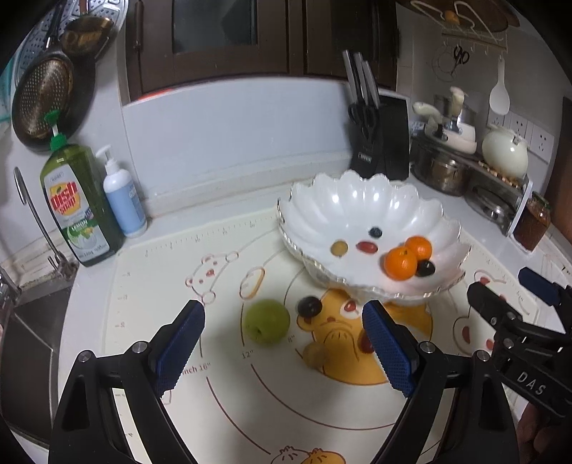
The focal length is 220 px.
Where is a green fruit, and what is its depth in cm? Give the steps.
Location: (266, 321)
Edge pixels: (241, 322), (290, 322)
Size in pixels = 290 - 241 = 49 px
True size ~ 4.8 cm
Distance from the camera = focal length * true size / size in pixels = 220 * 4.8 / 49 = 21.6 cm
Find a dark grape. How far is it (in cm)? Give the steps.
Location: (309, 306)
Edge pixels: (296, 309), (322, 305)
Size in pixels = sqrt((322 - 296)**2 + (309 - 305)**2) = 26 px
True size ~ 2.9 cm
Distance from the camera = focal length * true size / size in pixels = 220 * 2.9 / 26 = 24.5 cm
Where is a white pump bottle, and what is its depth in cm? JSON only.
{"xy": [123, 196], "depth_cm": 31.0}
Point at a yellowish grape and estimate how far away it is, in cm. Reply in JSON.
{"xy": [315, 353], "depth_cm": 18.9}
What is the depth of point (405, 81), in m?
0.49
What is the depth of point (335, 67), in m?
0.44
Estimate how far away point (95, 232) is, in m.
0.28
